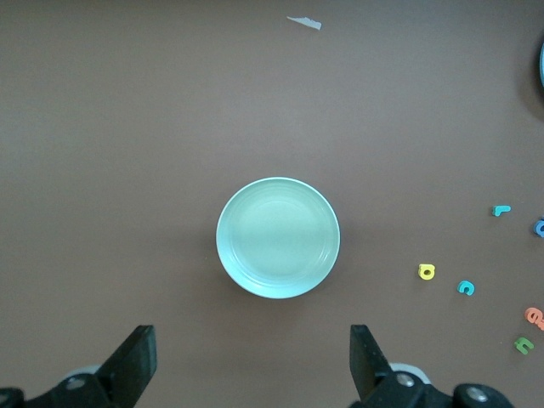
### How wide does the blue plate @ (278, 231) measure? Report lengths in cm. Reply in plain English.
Roughly 19.7 centimetres.

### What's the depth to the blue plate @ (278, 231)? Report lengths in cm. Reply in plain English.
The camera is 54.7 centimetres from the blue plate @ (278, 231).

